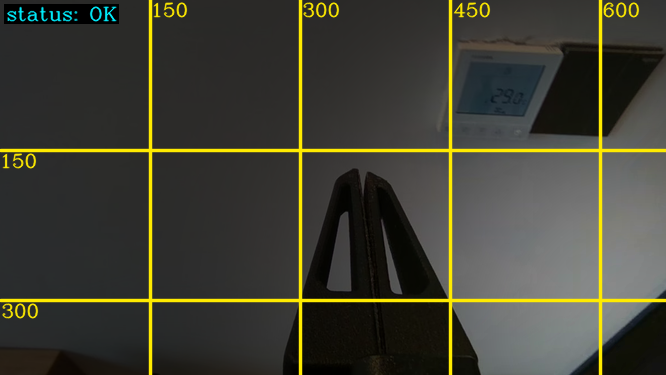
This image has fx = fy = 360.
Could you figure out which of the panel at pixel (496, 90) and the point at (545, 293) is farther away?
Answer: The point at (545, 293).
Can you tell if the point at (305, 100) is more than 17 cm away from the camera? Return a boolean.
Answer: True
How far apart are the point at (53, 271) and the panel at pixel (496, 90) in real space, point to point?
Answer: 62.9 cm.
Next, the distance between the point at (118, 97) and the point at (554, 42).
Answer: 39.8 cm.
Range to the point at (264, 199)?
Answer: 42.6 cm.
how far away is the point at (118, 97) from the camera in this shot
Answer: 34.8 cm.
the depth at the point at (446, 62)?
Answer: 31.8 cm.
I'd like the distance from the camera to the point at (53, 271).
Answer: 52.1 cm.
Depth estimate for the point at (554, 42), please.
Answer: 30.3 cm.
